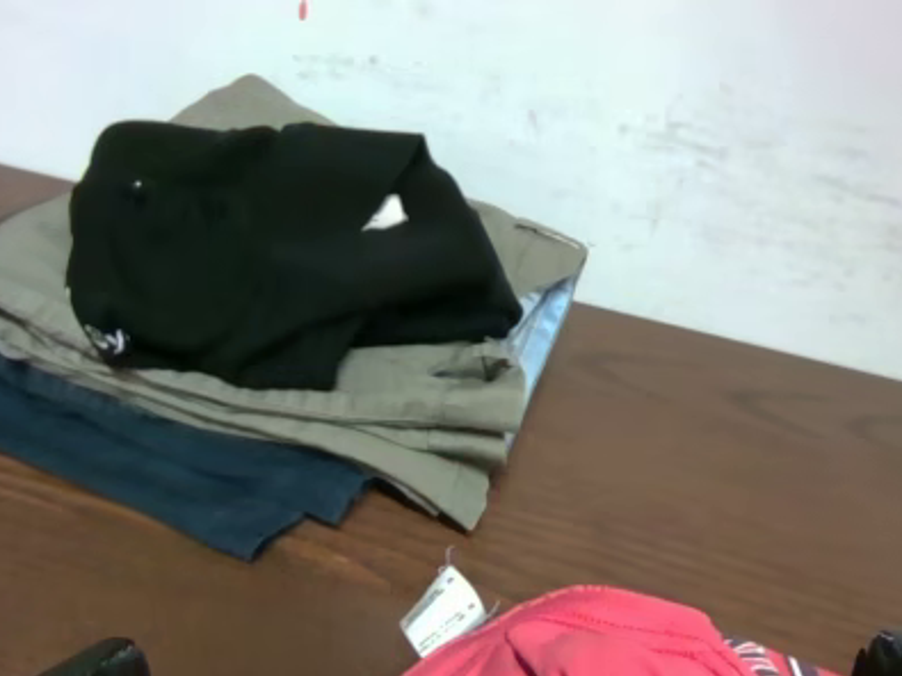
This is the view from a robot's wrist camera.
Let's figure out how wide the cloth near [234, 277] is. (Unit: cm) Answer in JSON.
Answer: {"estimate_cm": 19.8}
